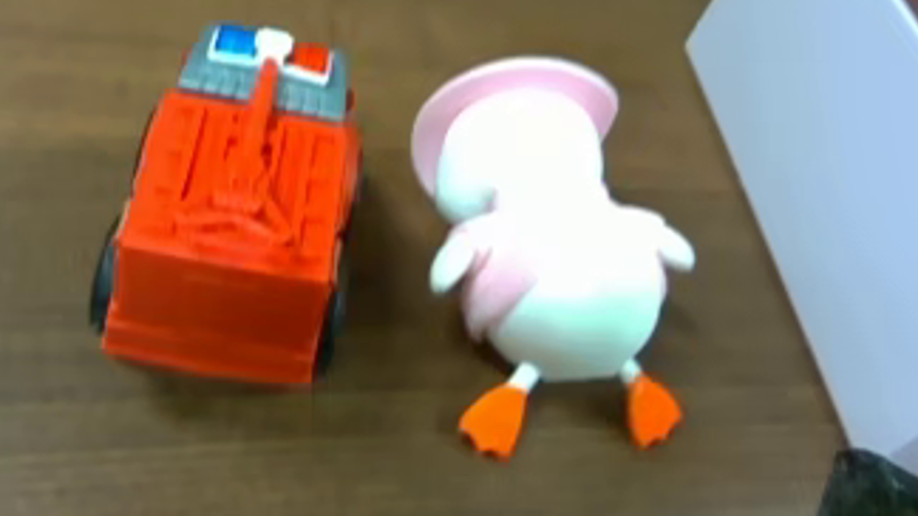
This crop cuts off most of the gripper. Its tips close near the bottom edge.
[request] In this image, how far are the gripper's fingertips from the pink toy (meters)? Answer in JSON.
[reply] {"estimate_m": 0.151}
